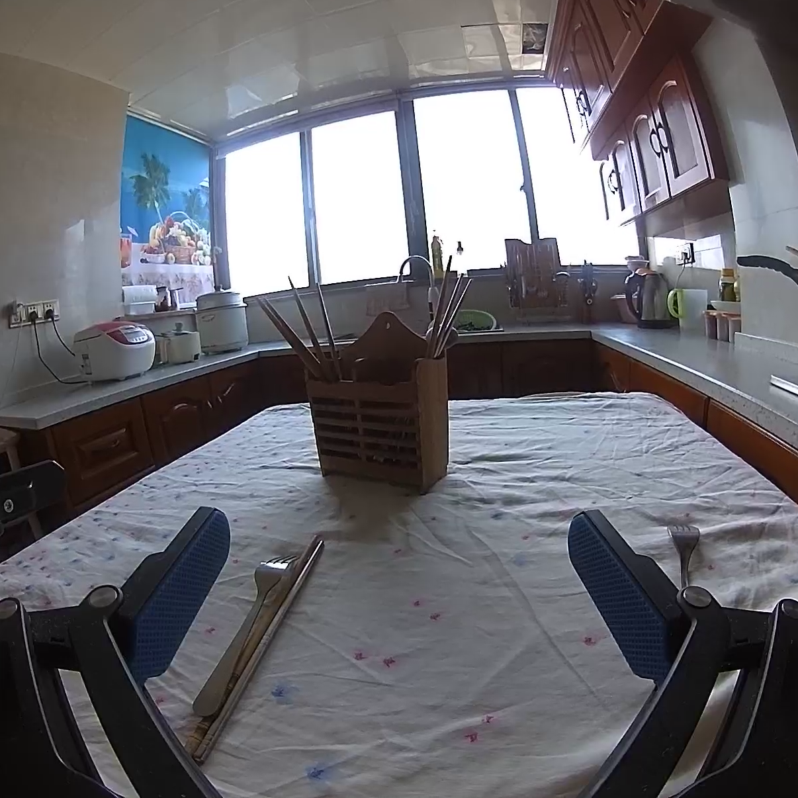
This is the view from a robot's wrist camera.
Need depth of the fork seen at (x=683, y=536) from the camera.
A. 242mm
B. 491mm
C. 2020mm
D. 996mm
A
Would you say the kettle or the slatted wooden utensil holder is farther from the camera?
A. the slatted wooden utensil holder
B. the kettle
B
Determine the physical width of the slatted wooden utensil holder.
A. 75mm
B. 157mm
B
